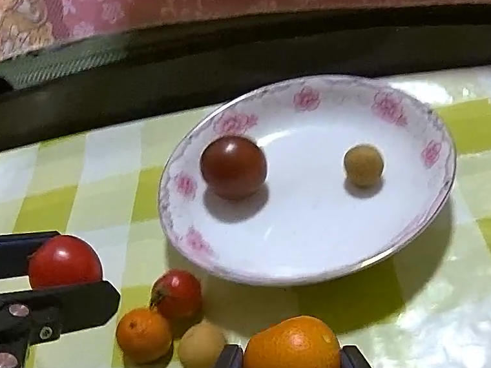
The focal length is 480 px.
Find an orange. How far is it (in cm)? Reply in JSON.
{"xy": [291, 363], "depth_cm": 13.1}
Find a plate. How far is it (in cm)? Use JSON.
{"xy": [219, 260], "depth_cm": 26.4}
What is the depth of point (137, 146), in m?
0.374
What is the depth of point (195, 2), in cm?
34.1
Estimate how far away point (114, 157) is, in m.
0.373
